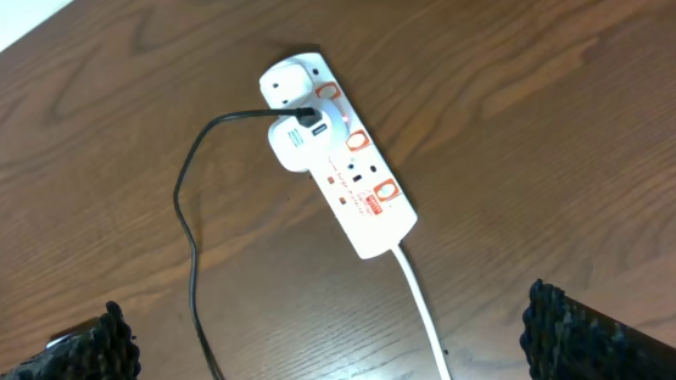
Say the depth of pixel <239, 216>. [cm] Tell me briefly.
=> Looking through the camera, pixel <239, 216> is about 41.1 centimeters away.
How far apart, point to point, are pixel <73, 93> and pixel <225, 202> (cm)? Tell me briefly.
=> The distance separating pixel <73, 93> and pixel <225, 202> is roughly 22.8 centimeters.
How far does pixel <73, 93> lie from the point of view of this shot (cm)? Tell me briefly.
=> The distance between the lens and pixel <73, 93> is 44.0 centimeters.
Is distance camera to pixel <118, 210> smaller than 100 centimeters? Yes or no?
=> yes
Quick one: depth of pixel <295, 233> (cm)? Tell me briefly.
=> Along the camera's viewing axis, pixel <295, 233> is 40.3 centimeters out.
